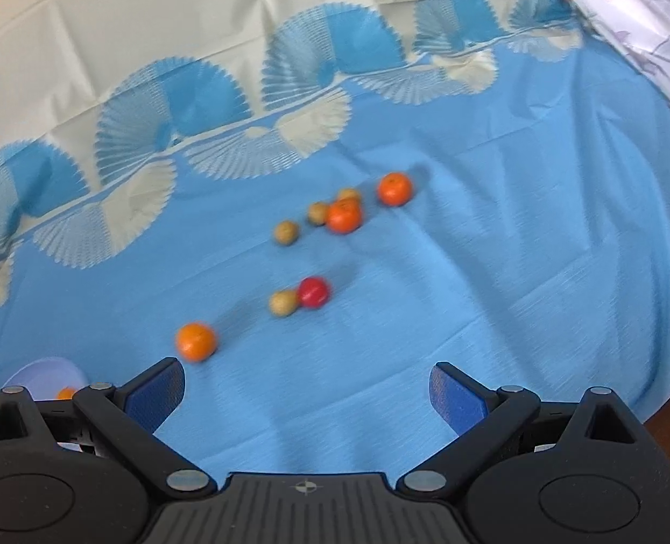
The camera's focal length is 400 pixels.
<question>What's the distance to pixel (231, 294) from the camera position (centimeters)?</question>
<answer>roughly 40.6cm</answer>
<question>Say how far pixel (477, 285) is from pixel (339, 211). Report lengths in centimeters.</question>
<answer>roughly 16.2cm</answer>
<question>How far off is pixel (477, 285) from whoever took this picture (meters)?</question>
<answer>roughly 0.344m</answer>
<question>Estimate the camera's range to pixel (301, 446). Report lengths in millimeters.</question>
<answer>roughly 289mm</answer>
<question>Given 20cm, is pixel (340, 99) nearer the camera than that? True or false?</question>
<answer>false</answer>
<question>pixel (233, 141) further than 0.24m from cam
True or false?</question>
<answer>true</answer>
